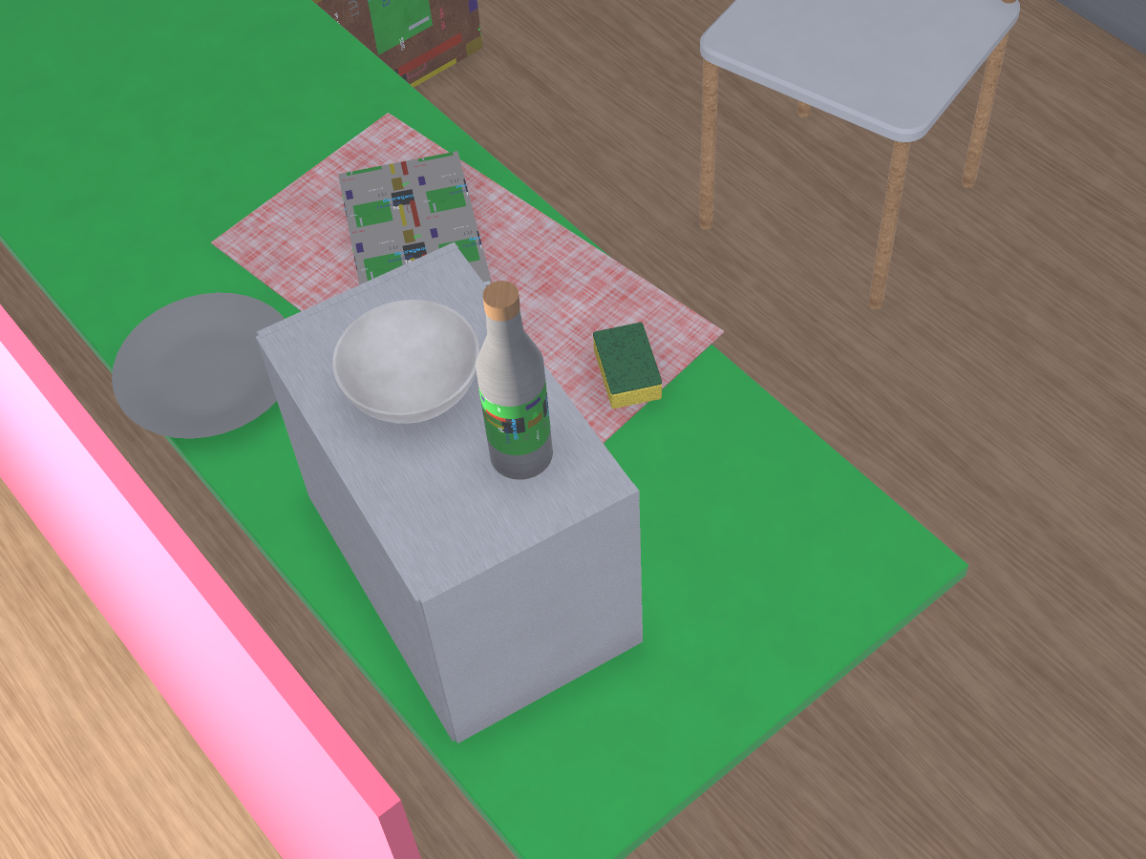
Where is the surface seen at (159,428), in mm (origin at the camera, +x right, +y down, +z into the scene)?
(-495, -2, 1877)

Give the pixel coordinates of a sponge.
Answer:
[627, 365]

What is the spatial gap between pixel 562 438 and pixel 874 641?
44.4cm

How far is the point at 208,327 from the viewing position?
1.984m

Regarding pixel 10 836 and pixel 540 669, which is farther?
pixel 10 836

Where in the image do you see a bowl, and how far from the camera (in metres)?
(406, 361), 1.556 metres

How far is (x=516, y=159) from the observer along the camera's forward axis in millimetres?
3252

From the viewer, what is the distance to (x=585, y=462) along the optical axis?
1480 mm

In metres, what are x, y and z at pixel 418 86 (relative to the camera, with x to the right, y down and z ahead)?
(-0.334, -0.744, 3.398)

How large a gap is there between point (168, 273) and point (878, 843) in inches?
52.23

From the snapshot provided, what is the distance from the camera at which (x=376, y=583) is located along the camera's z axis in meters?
1.611

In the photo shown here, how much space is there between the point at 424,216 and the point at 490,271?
0.128m

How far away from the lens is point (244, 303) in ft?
6.521

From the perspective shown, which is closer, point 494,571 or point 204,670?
point 494,571

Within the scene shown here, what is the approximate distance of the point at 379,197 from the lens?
2093 mm

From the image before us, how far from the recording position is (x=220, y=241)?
6.808ft

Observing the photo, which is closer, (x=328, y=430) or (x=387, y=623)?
(x=328, y=430)

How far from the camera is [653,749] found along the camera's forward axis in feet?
5.335
